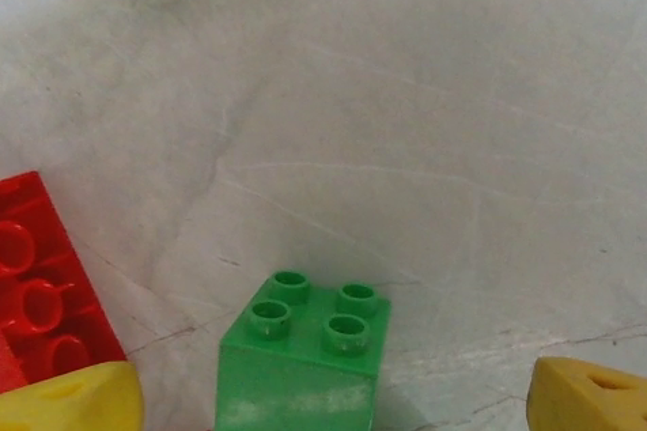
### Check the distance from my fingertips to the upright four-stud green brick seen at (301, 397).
1.4 centimeters

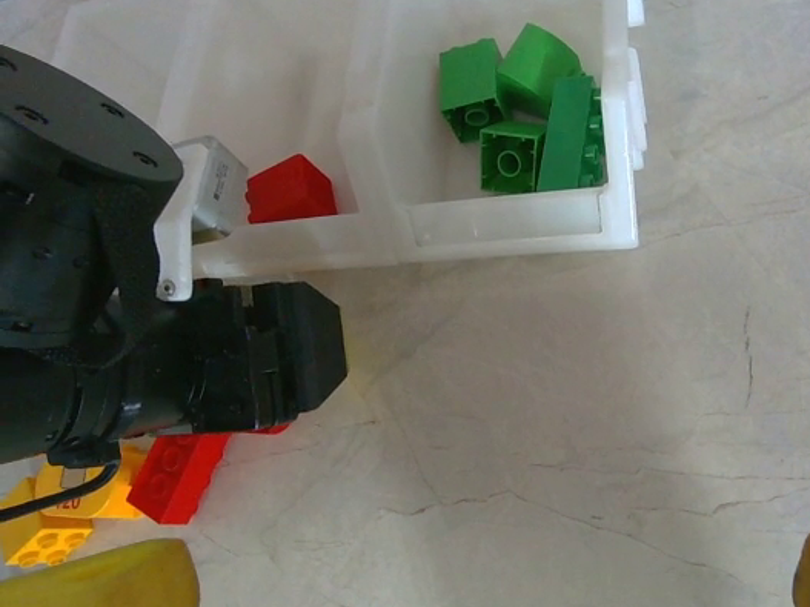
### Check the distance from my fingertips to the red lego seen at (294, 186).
29.6 centimeters

